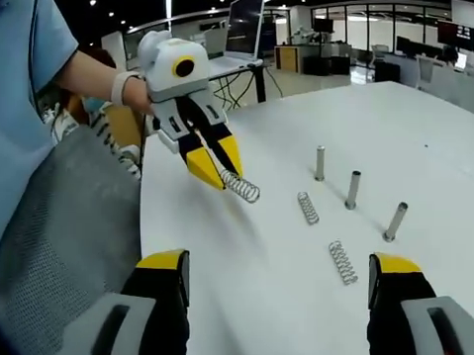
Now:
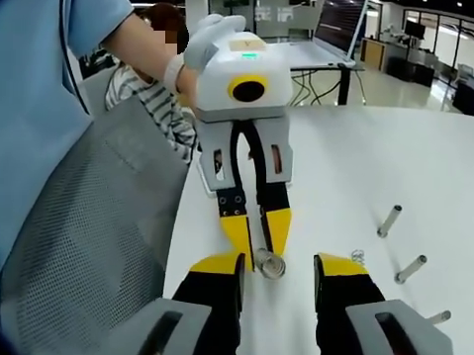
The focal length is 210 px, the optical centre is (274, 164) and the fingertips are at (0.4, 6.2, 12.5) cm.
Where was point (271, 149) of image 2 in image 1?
[207, 108]
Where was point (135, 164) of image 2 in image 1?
[95, 180]
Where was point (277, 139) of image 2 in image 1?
[209, 102]
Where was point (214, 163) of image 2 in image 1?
[171, 126]
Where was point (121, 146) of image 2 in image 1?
[81, 166]
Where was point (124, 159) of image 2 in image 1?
[85, 176]
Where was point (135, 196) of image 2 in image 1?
[100, 206]
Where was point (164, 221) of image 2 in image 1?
[130, 227]
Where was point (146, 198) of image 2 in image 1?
[110, 208]
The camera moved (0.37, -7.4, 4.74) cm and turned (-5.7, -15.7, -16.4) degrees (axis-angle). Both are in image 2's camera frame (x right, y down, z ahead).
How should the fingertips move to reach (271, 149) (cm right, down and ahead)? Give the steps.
Match in image 1: (207, 108)
Lens distortion: too large to triangulate
Depth ≈ 17.9 cm
Right of the camera = (x − centre x) × depth ÷ focal length = (271 − 274) × 17.9 ÷ 210 = -0.3 cm
Down from the camera = (y − centre y) × depth ÷ focal length = (149 − 164) × 17.9 ÷ 210 = -1.3 cm
Offset = (right, down, depth) − fingertips = (-0.3, -1.3, 17.9) − (0.4, 6.2, 12.5) = (-0.7, -7.5, 5.4) cm
Would closing now pinch that exact spot? no
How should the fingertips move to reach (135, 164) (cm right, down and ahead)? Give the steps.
Match in image 1: (95, 180)
Lens distortion: too large to triangulate
Depth ≈ 26.4 cm
Right of the camera ≈ -20.8 cm
Down from the camera ≈ 0.0 cm
Offset = (right, down, depth) − fingertips = (-20.8, 0.0, 26.4) − (0.4, 6.2, 12.5) = (-21.2, -6.2, 13.9) cm
Would closing now pinch that exact spot? no
